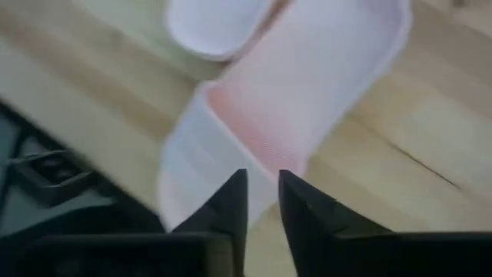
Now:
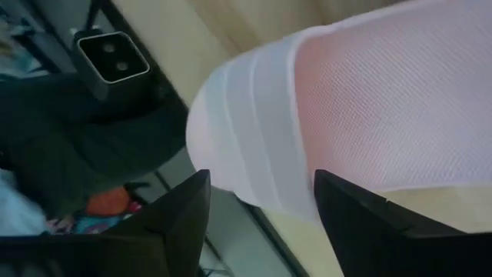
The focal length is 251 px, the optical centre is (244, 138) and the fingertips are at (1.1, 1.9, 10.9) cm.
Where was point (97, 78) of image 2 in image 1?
[40, 187]
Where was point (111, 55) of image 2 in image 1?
[52, 167]
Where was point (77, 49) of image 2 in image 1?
[16, 171]
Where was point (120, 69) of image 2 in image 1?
[63, 175]
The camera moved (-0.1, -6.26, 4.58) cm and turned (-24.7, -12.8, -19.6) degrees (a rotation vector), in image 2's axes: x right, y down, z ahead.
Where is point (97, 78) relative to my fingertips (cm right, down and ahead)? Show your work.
Same point in image 1: (40, 187)
Lens distortion: small
With the camera's turn undone = (40, 187) rotated by (24.7, 12.8, 19.6) degrees = (124, 22)
Disparity in y = 22 - 78 = -56 px
Pixels from centre = 22 - 138 = -116 px
Depth = (focal length * move down - pixels from centre * move ahead) / disparity = (251 * (-6.26) - (-116) * 4.58) / (-56) = (-1571.26 - (-531.28)) / (-56) = -1039.98 / (-56) = 18.6 cm
Right of the camera: about -11.1 cm
Down from the camera: about -4.5 cm
From the fingertips = (right, down, depth) - fingertips = (-11.1, -4.5, 18.6) - (1.1, 1.9, 10.9) = (-12.2, -6.4, 7.7) cm
Between the fingers? no
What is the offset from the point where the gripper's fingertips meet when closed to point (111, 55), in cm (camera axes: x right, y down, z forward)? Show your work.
Same point in image 1: (52, 167)
Lens distortion: small
With the camera's turn undone = (52, 167) rotated by (24.7, 12.8, 19.6) degrees = (135, 5)
Disparity in y = 5 - 55 = -50 px
Pixels from centre = 5 - 138 = -133 px
Depth = (focal length * move down - pixels from centre * move ahead) / disparity = (251 * (-6.26) - (-133) * 4.58) / (-50) = (-1571.26 - (-609.14)) / (-50) = -962.12 / (-50) = 19.2 cm
Right of the camera: about -10.4 cm
Down from the camera: about -6.5 cm
From the fingertips = (right, down, depth) - fingertips = (-10.4, -6.5, 19.2) - (1.1, 1.9, 10.9) = (-11.5, -8.4, 8.3) cm
Between the fingers? no
